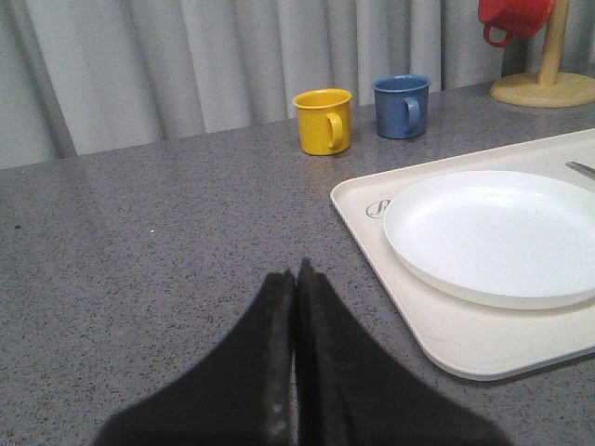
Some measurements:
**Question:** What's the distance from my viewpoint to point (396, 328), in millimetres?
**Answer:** 316 mm.

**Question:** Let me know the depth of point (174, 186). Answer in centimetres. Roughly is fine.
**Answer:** 57 cm.

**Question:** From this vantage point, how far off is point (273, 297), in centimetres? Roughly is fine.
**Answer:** 10 cm.

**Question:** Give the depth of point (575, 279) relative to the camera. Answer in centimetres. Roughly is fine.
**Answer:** 33 cm.

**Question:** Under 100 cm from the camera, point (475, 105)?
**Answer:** Yes.

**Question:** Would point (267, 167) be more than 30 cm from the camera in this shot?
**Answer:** Yes.

